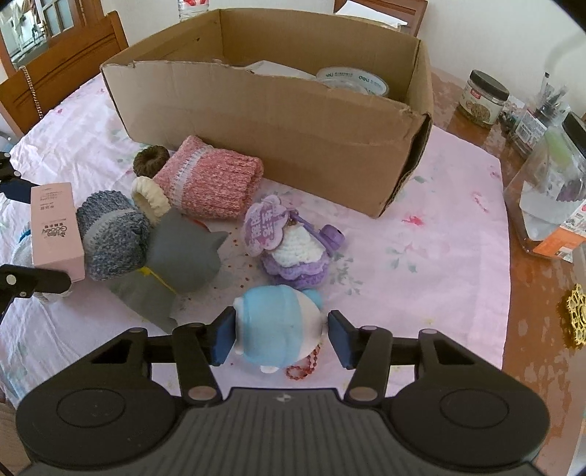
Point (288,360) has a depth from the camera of 5 inches.
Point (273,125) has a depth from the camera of 7 inches.
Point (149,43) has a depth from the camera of 8 inches.
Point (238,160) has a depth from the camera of 8 inches.
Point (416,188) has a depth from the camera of 9 inches.
